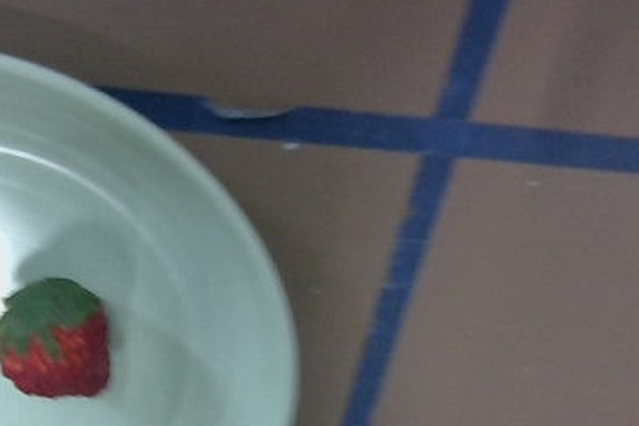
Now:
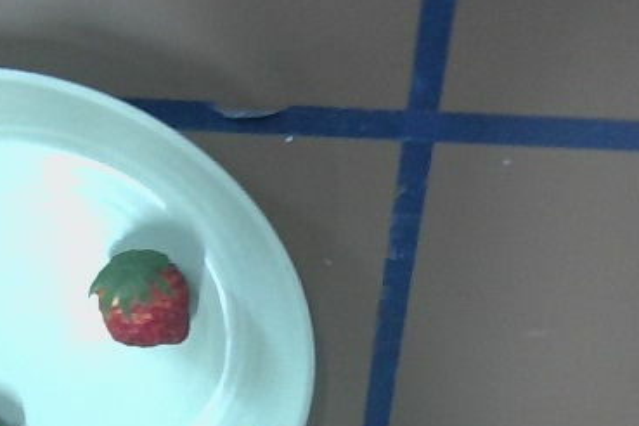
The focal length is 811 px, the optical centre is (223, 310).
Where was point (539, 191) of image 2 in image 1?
[557, 217]
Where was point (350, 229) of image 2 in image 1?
[342, 253]
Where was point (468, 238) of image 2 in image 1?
[474, 267]
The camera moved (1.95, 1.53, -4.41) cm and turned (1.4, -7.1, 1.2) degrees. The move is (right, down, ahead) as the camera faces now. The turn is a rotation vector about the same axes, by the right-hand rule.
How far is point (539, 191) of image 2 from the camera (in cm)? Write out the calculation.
Same point in image 1: (557, 217)
Lens distortion: small
Corrected for the turn = (557, 217) rotated by (-1.4, 7.1, -1.2) degrees = (678, 223)
Shift in x = 678 − 539 = 139 px
Pixels from centre = 678 − 223 = 455 px
Depth = (focal length × move right − pixels from centre × move ahead) / shift = (811 × 1.95 − 455 × (-4.41)) / 139 = (1581.45 − (-2006.55)) / 139 = 3588 / 139 = 25.8 cm
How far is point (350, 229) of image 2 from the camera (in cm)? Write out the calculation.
Same point in image 1: (342, 253)
Lens distortion: small
Corrected for the turn = (342, 253) rotated by (-1.4, 7.1, -1.2) degrees = (446, 268)
Shift in x = 446 − 350 = 96 px
Pixels from centre = 446 − 223 = 223 px
Depth = (focal length × move right − pixels from centre × move ahead) / shift = (811 × 1.95 − 223 × (-4.41)) / 96 = (1581.45 − (-983.43)) / 96 = 2564.88 / 96 = 26.7 cm
